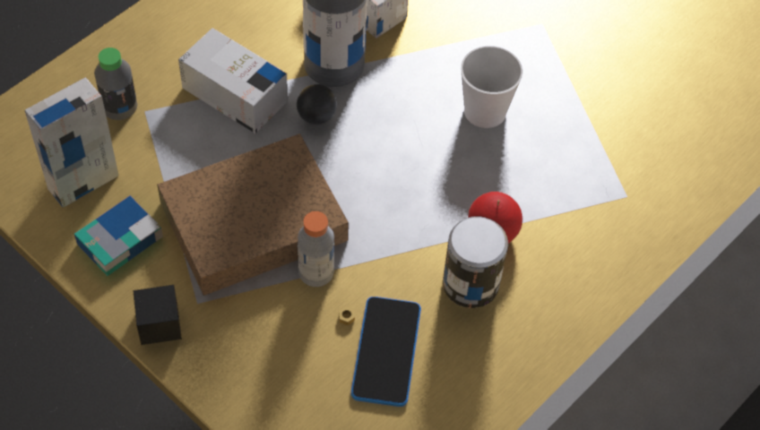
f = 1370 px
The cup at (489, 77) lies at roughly 1.93 m from the camera.
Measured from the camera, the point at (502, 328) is 1.75 m away.
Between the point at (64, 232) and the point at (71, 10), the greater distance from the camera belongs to the point at (71, 10).
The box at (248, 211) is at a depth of 1.78 m.
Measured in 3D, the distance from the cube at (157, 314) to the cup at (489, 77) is 0.59 m.
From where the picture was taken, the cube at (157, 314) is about 1.68 m away.
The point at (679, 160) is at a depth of 1.91 m.
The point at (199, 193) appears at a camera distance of 1.79 m.
